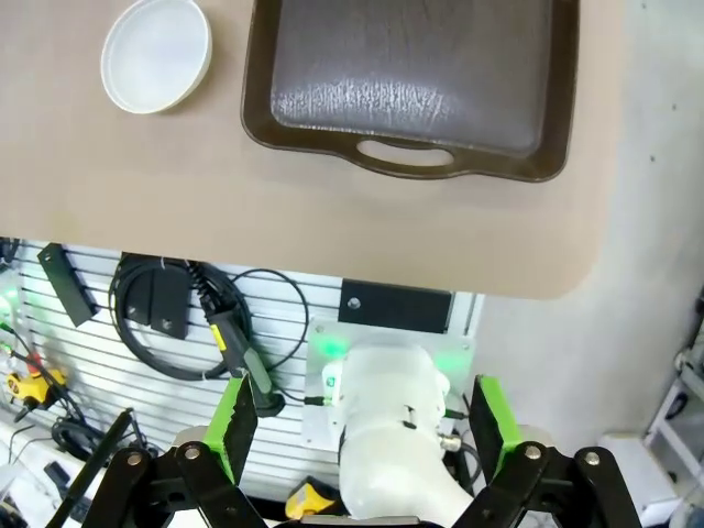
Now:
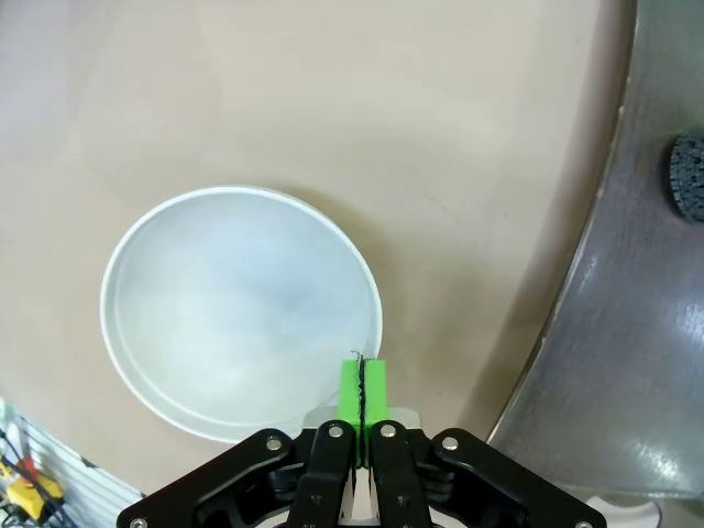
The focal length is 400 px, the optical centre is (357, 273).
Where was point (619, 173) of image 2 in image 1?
out of view
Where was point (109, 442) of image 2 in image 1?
[73, 211]
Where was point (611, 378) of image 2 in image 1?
[330, 47]
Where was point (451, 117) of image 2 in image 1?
out of view
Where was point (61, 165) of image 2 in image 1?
[44, 56]
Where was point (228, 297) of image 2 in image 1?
[121, 64]
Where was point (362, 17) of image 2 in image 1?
out of view
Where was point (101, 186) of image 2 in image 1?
[66, 54]
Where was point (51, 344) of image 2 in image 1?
[39, 159]
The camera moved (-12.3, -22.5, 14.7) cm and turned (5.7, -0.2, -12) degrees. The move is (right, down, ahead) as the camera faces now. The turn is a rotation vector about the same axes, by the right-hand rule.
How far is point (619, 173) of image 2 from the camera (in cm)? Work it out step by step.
Match in image 1: out of view, so can't triangulate
Depth ~ 16.3 cm
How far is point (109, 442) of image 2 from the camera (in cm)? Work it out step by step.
Match in image 1: (73, 211)
Lens distortion: too large to triangulate
Depth ~ 23.7 cm
